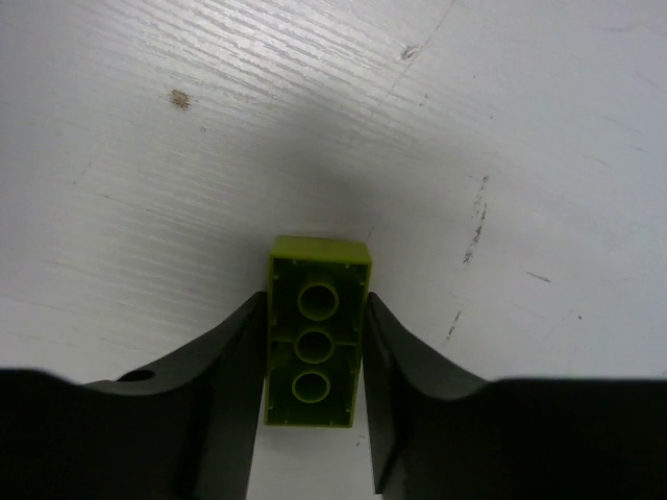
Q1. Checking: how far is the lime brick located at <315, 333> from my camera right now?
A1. 13.9 centimeters.

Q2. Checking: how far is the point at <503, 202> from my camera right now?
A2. 14.6 centimeters.

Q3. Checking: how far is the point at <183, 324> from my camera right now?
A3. 15.1 centimeters.

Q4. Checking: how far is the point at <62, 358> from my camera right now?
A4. 15.2 centimeters.

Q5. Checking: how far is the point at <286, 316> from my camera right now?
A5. 13.6 centimeters.

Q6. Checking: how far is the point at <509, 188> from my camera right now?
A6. 14.5 centimeters.

